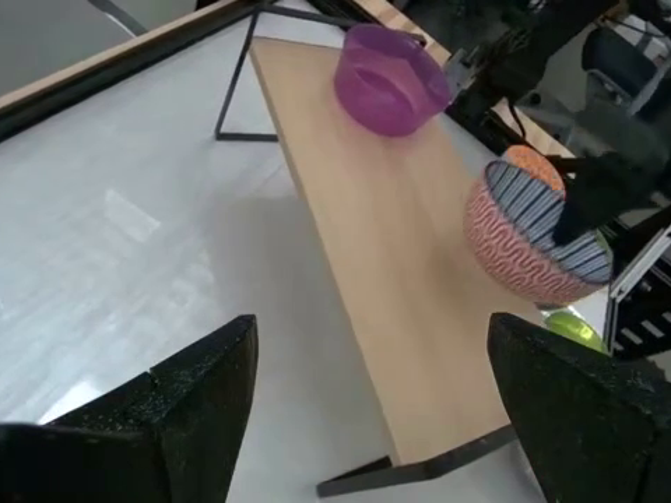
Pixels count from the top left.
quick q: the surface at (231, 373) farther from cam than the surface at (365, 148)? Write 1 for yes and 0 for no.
0
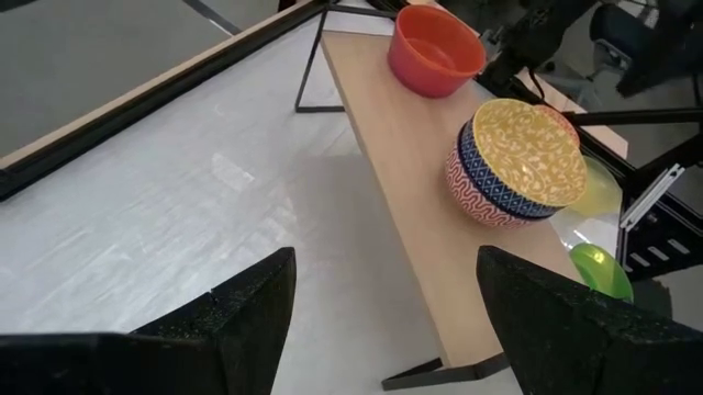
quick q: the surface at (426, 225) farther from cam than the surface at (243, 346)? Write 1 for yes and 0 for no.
1
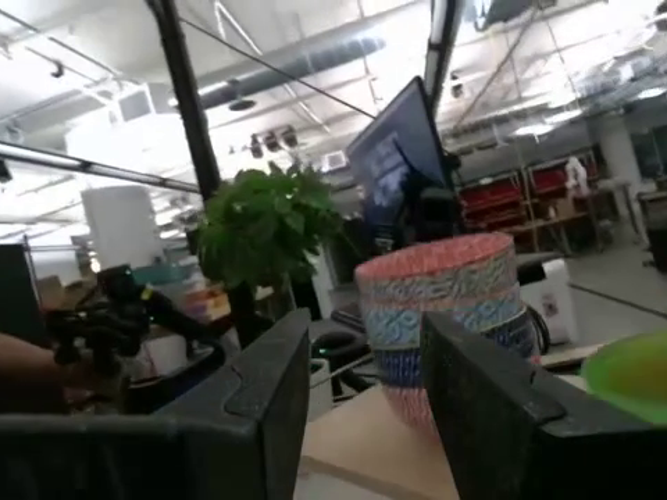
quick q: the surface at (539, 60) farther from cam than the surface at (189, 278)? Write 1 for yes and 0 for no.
1
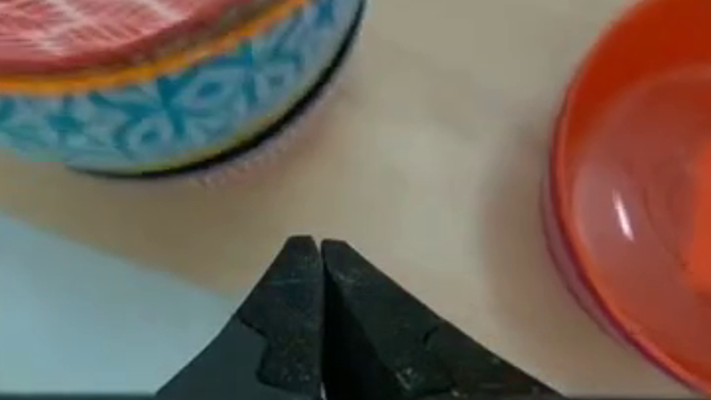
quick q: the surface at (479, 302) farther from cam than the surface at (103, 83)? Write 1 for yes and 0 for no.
1
